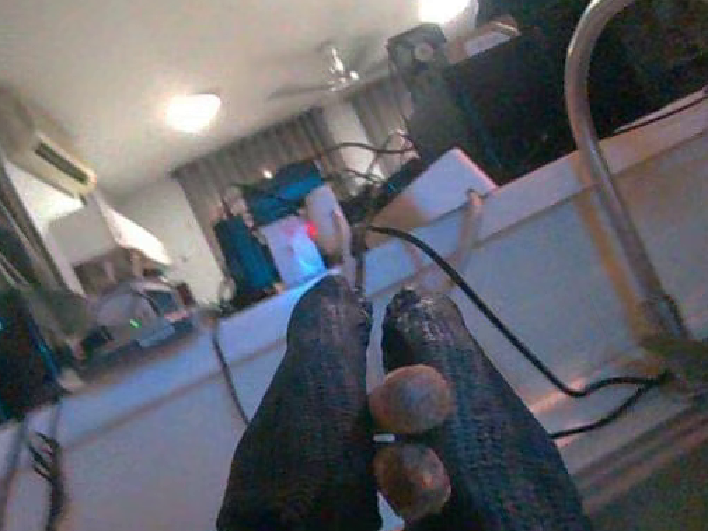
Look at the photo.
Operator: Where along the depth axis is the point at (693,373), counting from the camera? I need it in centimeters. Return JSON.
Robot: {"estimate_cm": 47.4}
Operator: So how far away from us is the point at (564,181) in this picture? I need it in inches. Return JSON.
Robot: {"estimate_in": 20.0}
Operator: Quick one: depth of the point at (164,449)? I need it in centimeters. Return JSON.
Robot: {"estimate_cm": 46.8}
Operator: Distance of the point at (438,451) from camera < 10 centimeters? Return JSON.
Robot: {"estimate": true}
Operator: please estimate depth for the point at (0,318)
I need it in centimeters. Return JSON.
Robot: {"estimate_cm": 48.1}
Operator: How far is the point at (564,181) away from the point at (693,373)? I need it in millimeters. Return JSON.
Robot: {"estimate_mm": 191}
